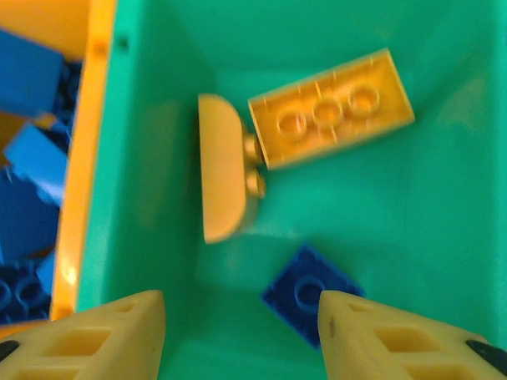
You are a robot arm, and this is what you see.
Aiming the tool tip at the yellow-orange lego at (355, 102) without moving forward requires 2 in right and 2 in up.
To reach the blue brick at (292, 296), the hand has to go right.
The green bin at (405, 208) is positioned to the gripper's right.
The along-axis distance from the fingertips to the yellow-orange lego at (355, 102) works out to 3 in.
The depth of the blue brick at (292, 296) is 6 in.
